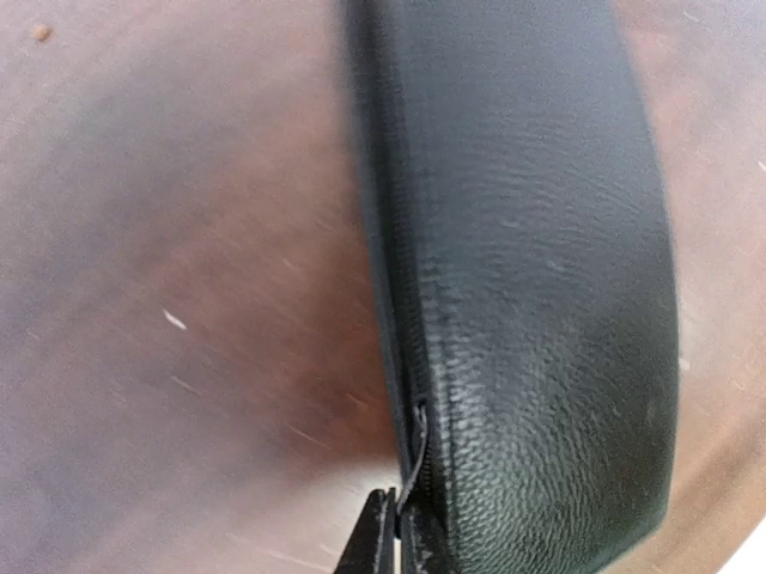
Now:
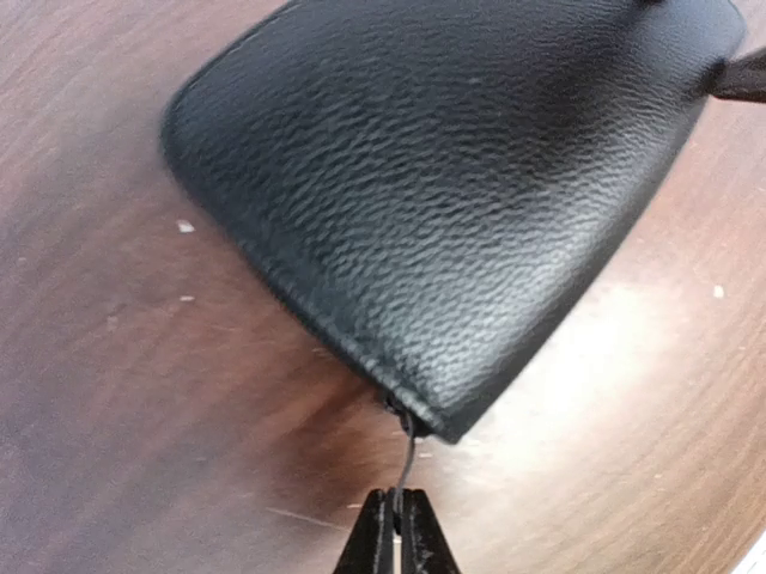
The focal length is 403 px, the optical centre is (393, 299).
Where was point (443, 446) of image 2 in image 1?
hidden
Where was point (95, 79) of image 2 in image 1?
[82, 164]
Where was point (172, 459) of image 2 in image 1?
[178, 509]
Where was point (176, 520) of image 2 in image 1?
[183, 555]
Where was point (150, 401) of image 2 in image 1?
[156, 463]
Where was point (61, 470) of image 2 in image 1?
[83, 512]
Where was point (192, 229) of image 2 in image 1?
[181, 322]
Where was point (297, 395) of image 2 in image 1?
[279, 464]
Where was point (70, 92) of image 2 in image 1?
[60, 175]
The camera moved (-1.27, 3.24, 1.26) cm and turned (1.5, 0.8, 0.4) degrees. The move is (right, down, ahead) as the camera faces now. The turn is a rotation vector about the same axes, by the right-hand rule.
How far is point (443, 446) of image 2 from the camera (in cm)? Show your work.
Same point in image 1: hidden, so can't triangulate
Depth: about 11.5 cm
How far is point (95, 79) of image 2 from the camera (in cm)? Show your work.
Same point in image 1: (82, 164)
Lens distortion: too large to triangulate
Depth: about 10.5 cm
